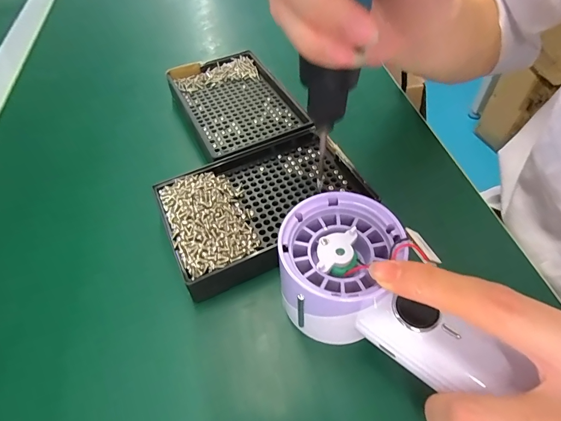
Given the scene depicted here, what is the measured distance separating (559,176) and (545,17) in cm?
13.6

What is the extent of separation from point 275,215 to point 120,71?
0.495 meters

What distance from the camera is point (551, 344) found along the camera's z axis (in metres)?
0.122

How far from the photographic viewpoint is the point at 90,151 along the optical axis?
0.514m

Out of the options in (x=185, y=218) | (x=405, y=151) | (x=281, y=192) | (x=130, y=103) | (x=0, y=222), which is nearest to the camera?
(x=185, y=218)

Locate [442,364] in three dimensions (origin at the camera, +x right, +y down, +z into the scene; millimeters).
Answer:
(71, 67, 154)

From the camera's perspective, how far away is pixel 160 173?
2.123 feet

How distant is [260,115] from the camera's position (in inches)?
12.20

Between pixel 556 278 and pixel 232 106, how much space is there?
0.949 feet

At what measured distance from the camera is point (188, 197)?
0.782 feet

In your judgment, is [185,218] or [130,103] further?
[130,103]

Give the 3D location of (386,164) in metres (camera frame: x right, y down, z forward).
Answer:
(0.114, -0.049, 0.377)

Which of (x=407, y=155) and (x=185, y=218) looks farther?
(x=407, y=155)

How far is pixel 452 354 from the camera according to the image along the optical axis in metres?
0.154

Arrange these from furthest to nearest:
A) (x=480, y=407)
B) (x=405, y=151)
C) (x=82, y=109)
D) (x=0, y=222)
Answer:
1. (x=82, y=109)
2. (x=0, y=222)
3. (x=405, y=151)
4. (x=480, y=407)

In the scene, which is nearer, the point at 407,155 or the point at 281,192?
the point at 281,192

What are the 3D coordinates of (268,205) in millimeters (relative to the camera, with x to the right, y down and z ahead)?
(-8, -4, 245)

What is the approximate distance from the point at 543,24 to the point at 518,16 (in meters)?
0.020

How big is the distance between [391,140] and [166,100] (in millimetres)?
444

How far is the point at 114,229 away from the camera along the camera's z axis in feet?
1.798

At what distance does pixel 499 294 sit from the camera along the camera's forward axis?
0.432ft

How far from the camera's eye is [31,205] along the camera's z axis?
0.433 metres

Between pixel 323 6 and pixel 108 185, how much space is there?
19.56 inches
